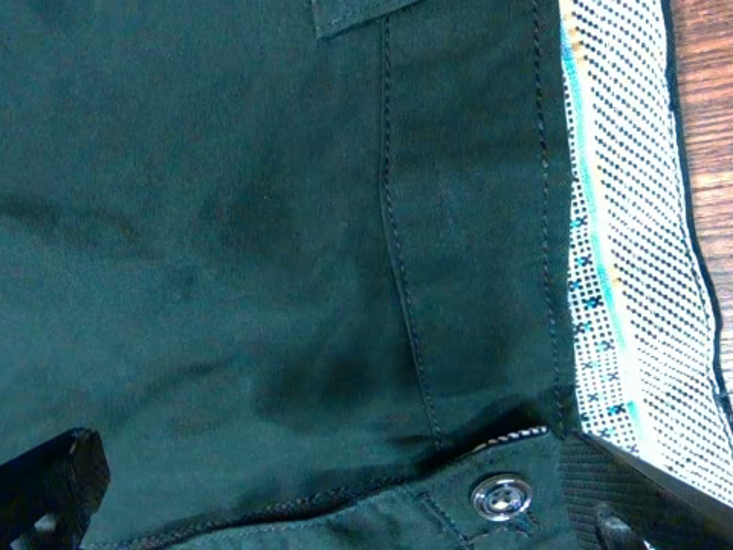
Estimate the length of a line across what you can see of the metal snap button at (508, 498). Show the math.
Physical size: about 1.6 cm
Endpoints: (471, 498), (532, 498)
Size in pixels = 532 - 471 = 61 px
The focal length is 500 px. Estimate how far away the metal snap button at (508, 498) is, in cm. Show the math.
Depth = focal length * physical size / size in pixels = 500 * 1.6 / 61 = 13.1 cm
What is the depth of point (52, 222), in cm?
14.8
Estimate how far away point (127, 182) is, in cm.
14.3
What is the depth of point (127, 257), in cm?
14.4
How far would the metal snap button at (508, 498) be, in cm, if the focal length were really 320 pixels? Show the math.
Depth = focal length * physical size / size in pixels = 320 * 1.6 / 61 = 8.4 cm
